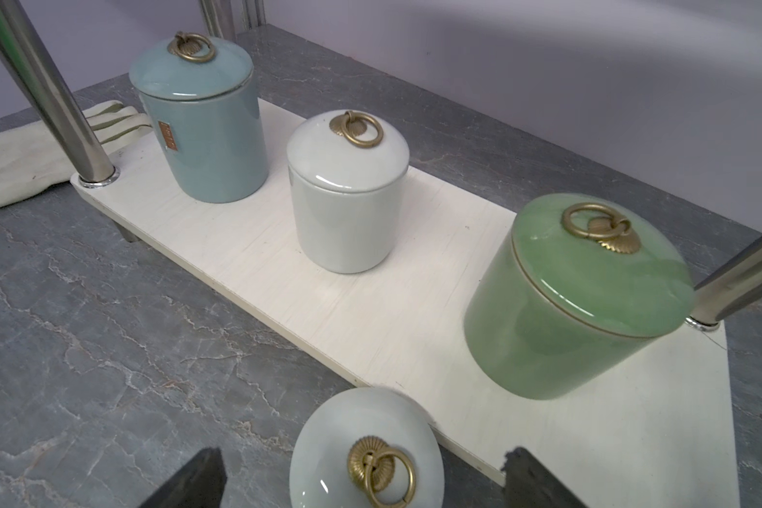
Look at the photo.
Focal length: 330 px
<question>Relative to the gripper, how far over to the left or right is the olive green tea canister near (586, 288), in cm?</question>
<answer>right: 9.4cm</answer>
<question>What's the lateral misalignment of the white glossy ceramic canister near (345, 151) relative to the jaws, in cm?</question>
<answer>left: 0.9cm</answer>
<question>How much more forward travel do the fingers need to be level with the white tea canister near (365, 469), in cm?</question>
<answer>approximately 3.3cm</answer>
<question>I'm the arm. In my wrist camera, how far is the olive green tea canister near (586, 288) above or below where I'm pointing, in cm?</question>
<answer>up: 2.5cm</answer>
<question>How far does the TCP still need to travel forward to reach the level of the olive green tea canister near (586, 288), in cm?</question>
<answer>approximately 6.0cm</answer>
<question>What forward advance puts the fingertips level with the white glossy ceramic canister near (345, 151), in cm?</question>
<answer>approximately 13.2cm</answer>
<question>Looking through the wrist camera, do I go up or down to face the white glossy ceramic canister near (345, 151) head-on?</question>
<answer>up</answer>
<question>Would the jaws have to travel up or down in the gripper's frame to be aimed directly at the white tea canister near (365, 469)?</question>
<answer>down</answer>
